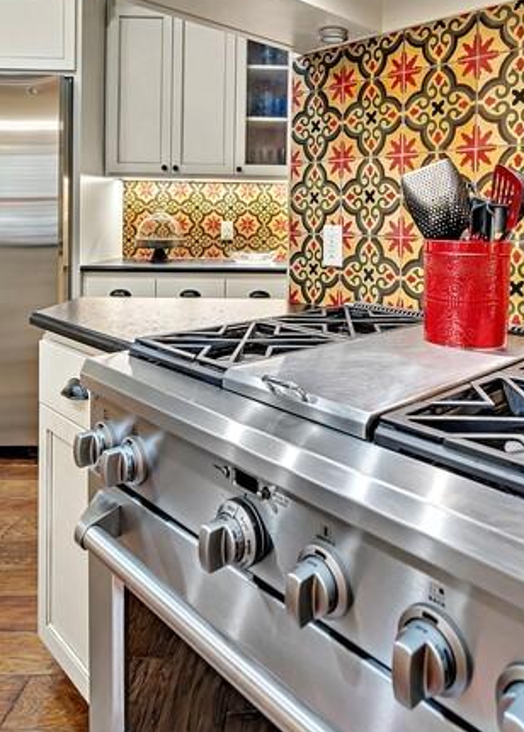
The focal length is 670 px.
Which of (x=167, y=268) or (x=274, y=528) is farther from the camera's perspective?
(x=167, y=268)

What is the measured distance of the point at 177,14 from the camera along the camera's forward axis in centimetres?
134

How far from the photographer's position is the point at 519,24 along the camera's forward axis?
1176mm

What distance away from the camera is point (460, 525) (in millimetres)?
526

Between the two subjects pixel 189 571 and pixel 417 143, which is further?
pixel 417 143

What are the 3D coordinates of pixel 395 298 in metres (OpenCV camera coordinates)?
(0.31, -0.16, 1.51)

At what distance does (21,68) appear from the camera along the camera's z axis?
122 inches

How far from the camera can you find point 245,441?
2.45ft

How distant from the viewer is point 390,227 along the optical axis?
1.50 metres

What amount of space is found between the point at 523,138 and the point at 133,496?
0.94 m

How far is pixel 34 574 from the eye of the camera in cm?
228

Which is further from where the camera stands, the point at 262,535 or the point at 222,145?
the point at 222,145

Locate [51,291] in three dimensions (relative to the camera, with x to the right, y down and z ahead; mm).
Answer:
(-971, -360, 3215)

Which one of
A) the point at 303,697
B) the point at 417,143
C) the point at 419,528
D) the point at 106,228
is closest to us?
the point at 419,528

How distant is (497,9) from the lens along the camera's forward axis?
121cm

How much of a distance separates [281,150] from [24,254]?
136 cm

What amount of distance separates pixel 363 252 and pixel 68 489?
0.83 metres

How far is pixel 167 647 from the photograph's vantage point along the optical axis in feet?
3.22

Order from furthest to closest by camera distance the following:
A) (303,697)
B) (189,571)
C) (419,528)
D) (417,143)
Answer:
1. (417,143)
2. (189,571)
3. (303,697)
4. (419,528)

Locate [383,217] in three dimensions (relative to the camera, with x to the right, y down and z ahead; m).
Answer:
(0.28, -0.35, 1.51)

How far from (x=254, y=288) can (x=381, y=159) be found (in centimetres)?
179

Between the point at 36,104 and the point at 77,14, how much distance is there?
0.48 metres

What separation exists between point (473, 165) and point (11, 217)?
2449mm
